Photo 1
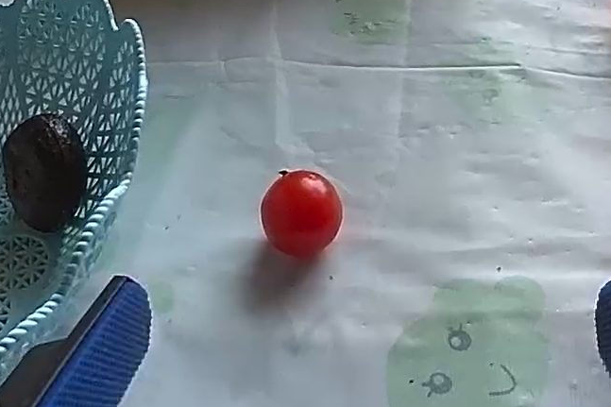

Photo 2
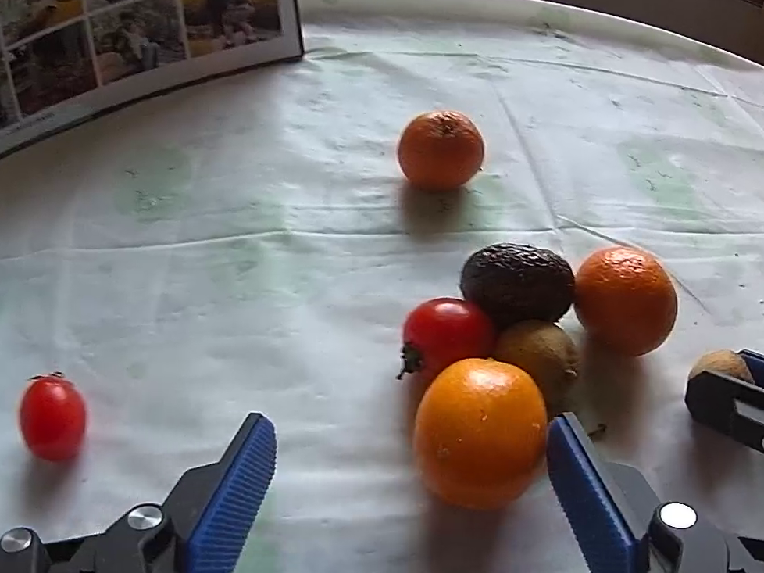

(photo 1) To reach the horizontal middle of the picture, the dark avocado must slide right.
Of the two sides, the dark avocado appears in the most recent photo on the right.
